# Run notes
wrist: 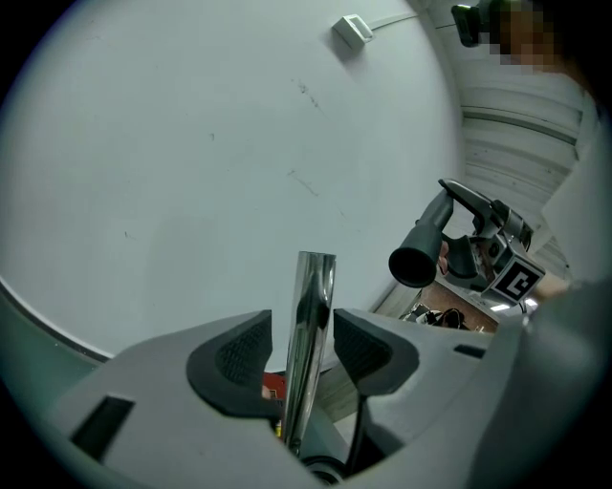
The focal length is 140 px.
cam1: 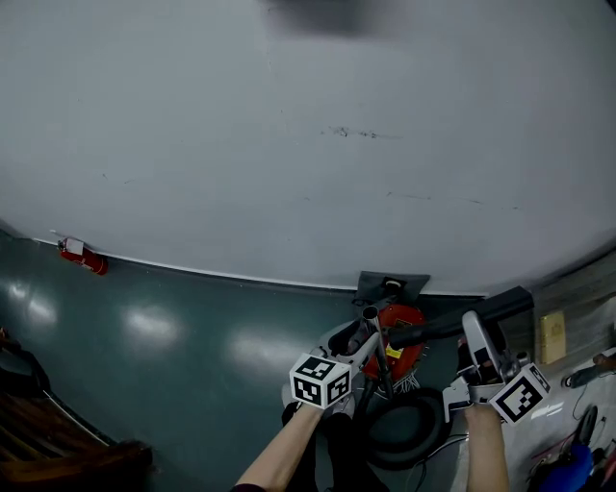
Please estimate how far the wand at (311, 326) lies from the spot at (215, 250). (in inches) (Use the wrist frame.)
10.2

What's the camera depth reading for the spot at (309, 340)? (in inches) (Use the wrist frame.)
3.6

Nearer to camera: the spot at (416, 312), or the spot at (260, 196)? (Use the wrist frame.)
spot at (260, 196)

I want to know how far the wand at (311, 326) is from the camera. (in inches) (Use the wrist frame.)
3.6

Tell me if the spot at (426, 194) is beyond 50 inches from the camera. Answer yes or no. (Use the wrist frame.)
no

